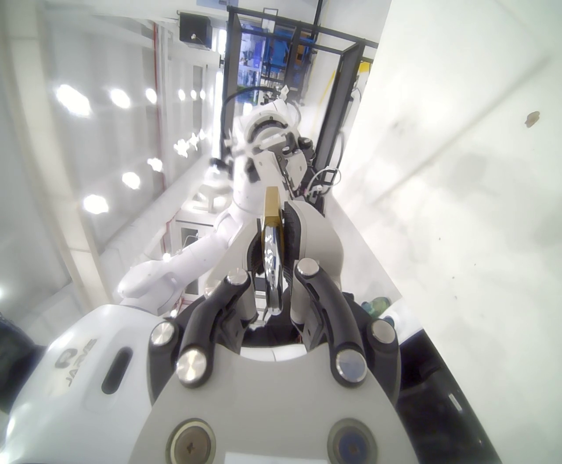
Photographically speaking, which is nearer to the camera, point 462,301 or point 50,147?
point 462,301

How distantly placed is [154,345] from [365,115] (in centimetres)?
57.1

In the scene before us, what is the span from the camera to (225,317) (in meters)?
0.08

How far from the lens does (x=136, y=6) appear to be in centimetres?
305.1

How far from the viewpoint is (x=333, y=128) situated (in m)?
1.21

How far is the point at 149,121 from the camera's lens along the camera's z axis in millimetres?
4524

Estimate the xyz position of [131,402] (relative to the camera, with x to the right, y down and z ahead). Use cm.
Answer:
(-20.9, 25.8, 29.3)

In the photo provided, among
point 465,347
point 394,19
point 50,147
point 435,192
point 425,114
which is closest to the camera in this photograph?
point 465,347

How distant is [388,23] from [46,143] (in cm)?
406.9

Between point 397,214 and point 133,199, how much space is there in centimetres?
543.4

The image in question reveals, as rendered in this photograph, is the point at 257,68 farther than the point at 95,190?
No

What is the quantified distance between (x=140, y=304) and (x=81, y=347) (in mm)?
159

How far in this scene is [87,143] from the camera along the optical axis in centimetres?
338.5

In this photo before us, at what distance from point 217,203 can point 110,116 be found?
2.91m

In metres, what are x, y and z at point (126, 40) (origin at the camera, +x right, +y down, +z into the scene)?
(-2.647, -3.343, 3.489)

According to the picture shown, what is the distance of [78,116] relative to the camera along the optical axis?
10.323 feet

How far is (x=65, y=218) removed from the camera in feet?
10.52

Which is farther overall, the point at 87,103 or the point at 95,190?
the point at 95,190

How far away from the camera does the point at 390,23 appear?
1.352 ft

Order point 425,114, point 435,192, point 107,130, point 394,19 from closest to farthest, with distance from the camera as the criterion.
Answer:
point 435,192, point 425,114, point 394,19, point 107,130

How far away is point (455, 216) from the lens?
0.23 m

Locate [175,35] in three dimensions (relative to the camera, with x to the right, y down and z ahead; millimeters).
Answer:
(-2052, -3971, 4133)

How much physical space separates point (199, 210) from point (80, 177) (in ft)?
8.87
